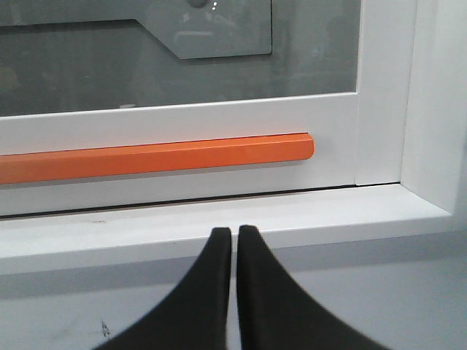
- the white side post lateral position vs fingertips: 156 mm to the right.
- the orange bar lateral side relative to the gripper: Left.
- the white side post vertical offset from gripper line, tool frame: 9 mm up.
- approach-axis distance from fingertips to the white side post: 280 mm.
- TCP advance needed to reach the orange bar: 232 mm.
